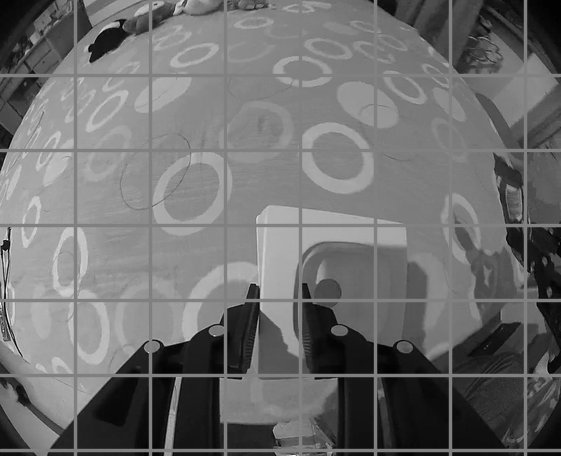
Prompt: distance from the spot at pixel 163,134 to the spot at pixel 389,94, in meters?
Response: 0.384

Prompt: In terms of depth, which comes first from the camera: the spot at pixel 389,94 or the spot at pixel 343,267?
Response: spot at pixel 343,267

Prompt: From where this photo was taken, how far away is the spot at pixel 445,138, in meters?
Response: 0.277

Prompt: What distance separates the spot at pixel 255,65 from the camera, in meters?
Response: 0.292

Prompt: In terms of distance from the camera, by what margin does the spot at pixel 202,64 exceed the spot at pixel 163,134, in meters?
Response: 0.041

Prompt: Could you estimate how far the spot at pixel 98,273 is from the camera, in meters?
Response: 0.203

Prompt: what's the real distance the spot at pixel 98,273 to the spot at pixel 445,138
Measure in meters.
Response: 0.593

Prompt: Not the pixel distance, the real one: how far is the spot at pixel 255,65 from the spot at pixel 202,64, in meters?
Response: 0.105

